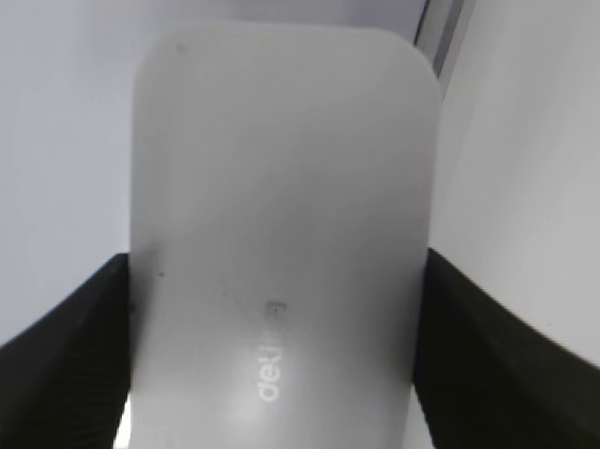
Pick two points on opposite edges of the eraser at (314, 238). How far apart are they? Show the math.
Real span: about 5.9 cm
Edges: (132, 234), (427, 241)
Span in the image = sqrt((427 - 132)^2 + (241 - 234)^2) = 295 px
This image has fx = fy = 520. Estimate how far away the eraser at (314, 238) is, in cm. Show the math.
Distance from the camera = focal length * real span / span in the image = 520 * 5.9 / 295 = 10.4 cm
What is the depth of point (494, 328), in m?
0.085
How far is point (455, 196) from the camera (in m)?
0.231
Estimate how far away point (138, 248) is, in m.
0.103
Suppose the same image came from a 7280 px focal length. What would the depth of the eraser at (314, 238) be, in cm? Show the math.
Distance from the camera = focal length * real span / span in the image = 7280 * 5.9 / 295 = 145.6 cm
